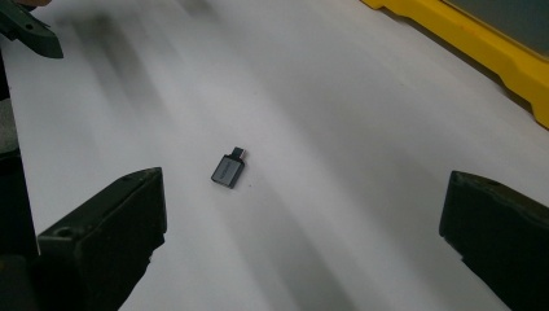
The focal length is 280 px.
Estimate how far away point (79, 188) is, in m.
0.193
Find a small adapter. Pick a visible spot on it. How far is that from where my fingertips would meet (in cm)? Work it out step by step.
Where the fingertips would meet: at (296, 171), depth ≈ 11.2 cm
Small adapter: at (231, 165), depth ≈ 17.7 cm
Ahead = object depth − fingertip depth = 17.7 − 11.2 = 6.5 cm
Right of the fingertips ≈ -3.6 cm
Down from the fingertips ≈ 0.0 cm
Straight-line distance = √(ahead² + right² + down²) = √(6.5² + (-3.6)² + 0.0²) = 7.4 cm
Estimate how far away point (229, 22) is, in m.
0.253
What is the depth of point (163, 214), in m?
0.082
